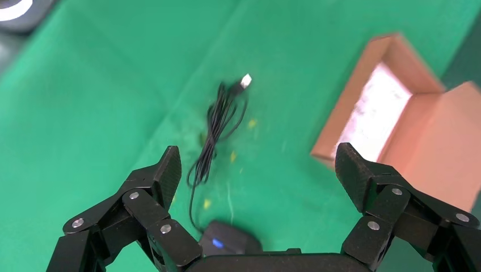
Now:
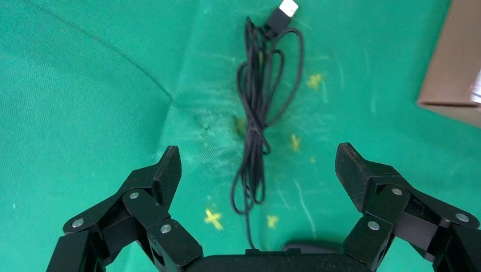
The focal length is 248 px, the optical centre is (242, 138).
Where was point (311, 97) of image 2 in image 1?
[247, 133]
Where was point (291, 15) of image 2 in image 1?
[245, 87]
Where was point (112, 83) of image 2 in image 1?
[138, 93]
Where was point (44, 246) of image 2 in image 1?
[61, 179]
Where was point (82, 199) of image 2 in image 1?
[96, 155]
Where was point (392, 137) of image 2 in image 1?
[292, 170]
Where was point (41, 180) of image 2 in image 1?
[76, 137]
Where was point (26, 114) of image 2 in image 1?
[84, 97]
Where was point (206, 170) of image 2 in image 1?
hidden
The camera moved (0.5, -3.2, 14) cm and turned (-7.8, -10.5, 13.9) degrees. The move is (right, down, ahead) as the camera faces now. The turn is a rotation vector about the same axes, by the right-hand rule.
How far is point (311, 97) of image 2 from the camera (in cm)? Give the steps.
Same point in image 1: (247, 133)
Lens distortion: small
Corrected for the turn = (247, 133) rotated by (7.8, 10.5, -13.9) degrees = (288, 92)
Shift in x = 288 - 311 = -23 px
Pixels from centre = 288 - 242 = 46 px
Depth = (focal length * move right - pixels from centre * move ahead) / shift = (248 * 0.5 - 46 * 14) / (-23) = (124 - 644) / (-23) = -520 / (-23) = 22.6 cm
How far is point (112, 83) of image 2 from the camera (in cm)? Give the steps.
Same point in image 1: (138, 93)
Lens distortion: small
Corrected for the turn = (138, 93) rotated by (7.8, 10.5, -13.9) degrees = (174, 82)
Shift in x = 174 - 112 = 62 px
Pixels from centre = 174 - 242 = -68 px
Depth = (focal length * move right - pixels from centre * move ahead) / shift = (248 * 0.5 - (-68) * 14) / 62 = (124 - (-952)) / 62 = 1076 / 62 = 17.4 cm
